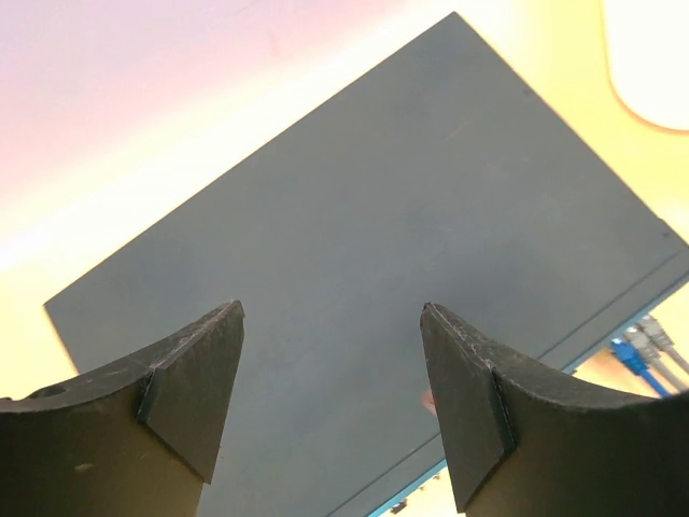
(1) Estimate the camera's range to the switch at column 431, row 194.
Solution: 336 millimetres
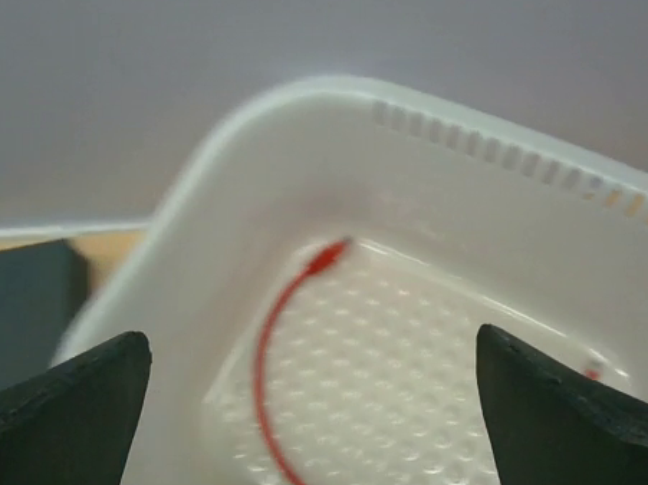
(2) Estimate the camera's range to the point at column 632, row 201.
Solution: 327 millimetres
